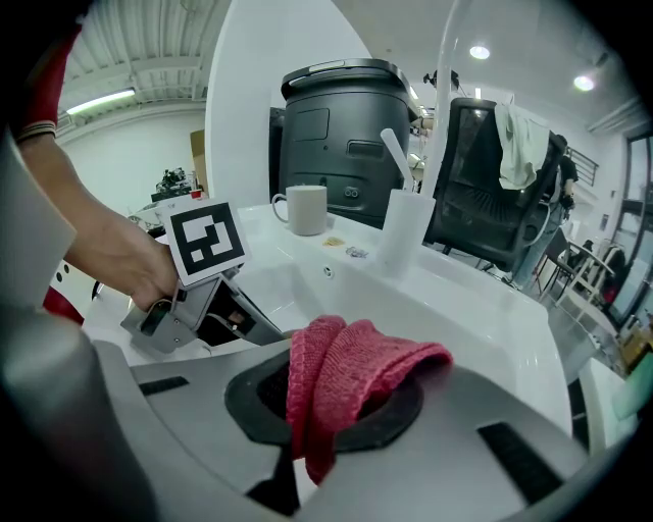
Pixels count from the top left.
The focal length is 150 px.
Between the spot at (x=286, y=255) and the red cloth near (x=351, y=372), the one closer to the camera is the red cloth near (x=351, y=372).
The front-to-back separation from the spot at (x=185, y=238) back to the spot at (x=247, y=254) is 0.034 metres.
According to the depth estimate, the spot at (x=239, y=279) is 0.265 metres from the camera.
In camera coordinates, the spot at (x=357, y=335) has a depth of 0.079 metres.
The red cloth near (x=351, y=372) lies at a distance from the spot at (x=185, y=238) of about 0.145 metres.
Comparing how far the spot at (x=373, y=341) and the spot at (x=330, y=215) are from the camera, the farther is the spot at (x=330, y=215).
